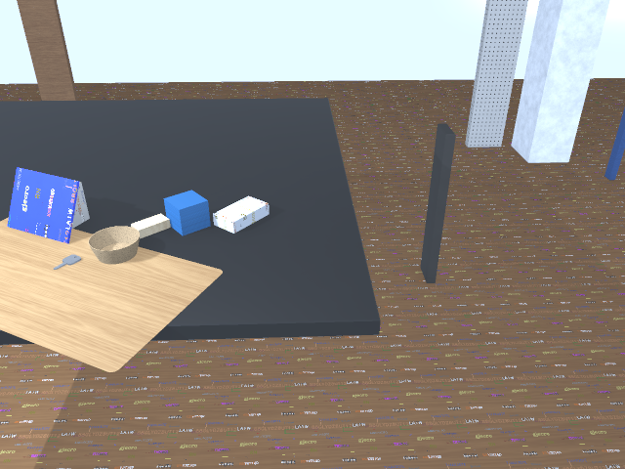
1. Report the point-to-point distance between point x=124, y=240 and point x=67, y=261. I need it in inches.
3.9
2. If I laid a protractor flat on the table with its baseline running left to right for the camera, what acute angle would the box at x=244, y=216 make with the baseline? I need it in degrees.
52
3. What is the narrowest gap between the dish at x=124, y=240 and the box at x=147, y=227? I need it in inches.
0.7
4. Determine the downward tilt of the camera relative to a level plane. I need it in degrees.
30
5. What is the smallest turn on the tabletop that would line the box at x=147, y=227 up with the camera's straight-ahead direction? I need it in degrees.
47
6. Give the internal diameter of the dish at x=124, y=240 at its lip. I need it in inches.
3.2
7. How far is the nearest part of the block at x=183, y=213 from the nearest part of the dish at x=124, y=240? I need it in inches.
2.9
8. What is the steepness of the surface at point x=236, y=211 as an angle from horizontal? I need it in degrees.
0
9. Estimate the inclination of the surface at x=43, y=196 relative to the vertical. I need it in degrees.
28
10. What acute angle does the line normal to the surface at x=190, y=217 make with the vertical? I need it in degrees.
90
